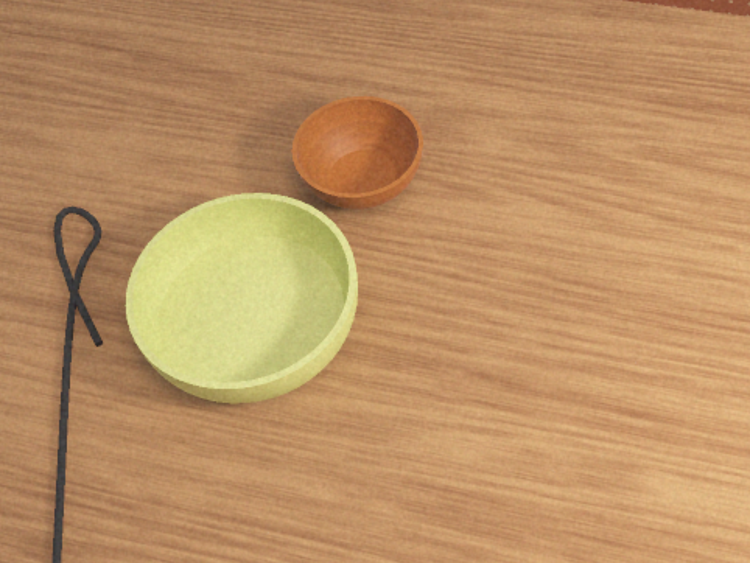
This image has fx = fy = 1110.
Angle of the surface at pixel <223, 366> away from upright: 90 deg
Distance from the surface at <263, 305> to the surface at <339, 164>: 11.9 cm
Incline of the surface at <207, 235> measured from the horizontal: 71 deg
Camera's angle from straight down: 34 deg
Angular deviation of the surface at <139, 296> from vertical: 8 deg
